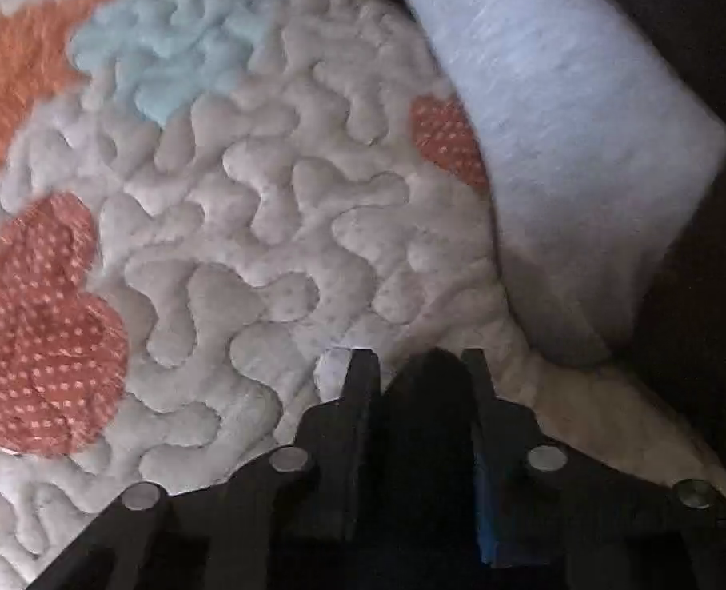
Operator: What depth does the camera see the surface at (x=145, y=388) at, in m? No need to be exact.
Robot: around 0.13m
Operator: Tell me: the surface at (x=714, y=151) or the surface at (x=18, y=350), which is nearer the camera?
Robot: the surface at (x=714, y=151)
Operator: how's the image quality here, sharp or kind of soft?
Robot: kind of soft and grainy
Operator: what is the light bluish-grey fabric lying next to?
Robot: a quilted patterned fabric
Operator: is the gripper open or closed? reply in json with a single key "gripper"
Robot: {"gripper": "open"}
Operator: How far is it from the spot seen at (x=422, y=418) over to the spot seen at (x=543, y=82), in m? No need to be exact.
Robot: around 0.10m
